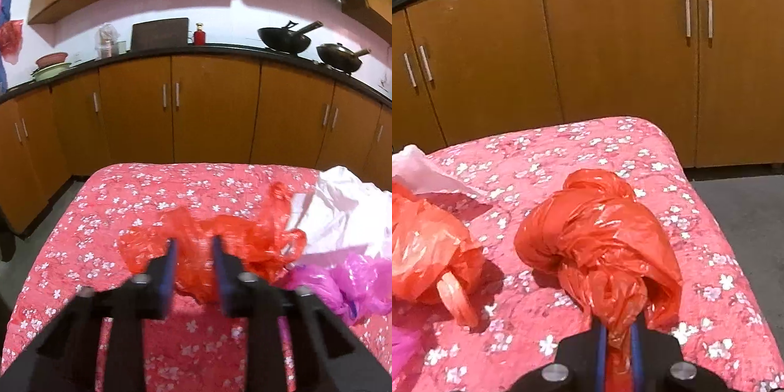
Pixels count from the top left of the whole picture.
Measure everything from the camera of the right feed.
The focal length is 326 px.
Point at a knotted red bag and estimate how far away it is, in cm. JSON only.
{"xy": [604, 234], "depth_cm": 12.8}
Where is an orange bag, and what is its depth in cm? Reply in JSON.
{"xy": [419, 250], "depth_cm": 13.6}
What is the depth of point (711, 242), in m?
0.196
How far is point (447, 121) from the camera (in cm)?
83.7
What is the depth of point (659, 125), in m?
0.918
